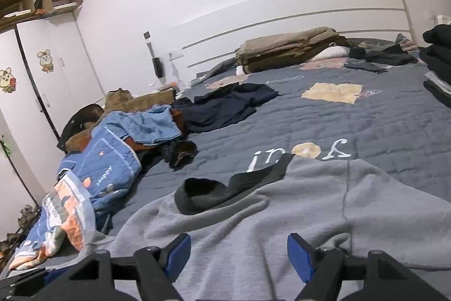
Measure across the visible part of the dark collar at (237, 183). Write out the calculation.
Real size ~ 18.5 cm
Endpoints: (174, 200), (285, 172)
Size in pixels = sqrt((285 - 174)**2 + (200 - 172)**2) = 114 px
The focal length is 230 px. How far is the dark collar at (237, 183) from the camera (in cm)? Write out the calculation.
Depth = focal length * real size / size in pixels = 230 * 18.5 / 114 = 37.3 cm
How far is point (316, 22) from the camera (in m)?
1.236
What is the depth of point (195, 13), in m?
1.440
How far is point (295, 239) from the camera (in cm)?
12.1
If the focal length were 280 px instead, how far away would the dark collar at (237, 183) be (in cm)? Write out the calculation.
Depth = focal length * real size / size in pixels = 280 * 18.5 / 114 = 45.4 cm
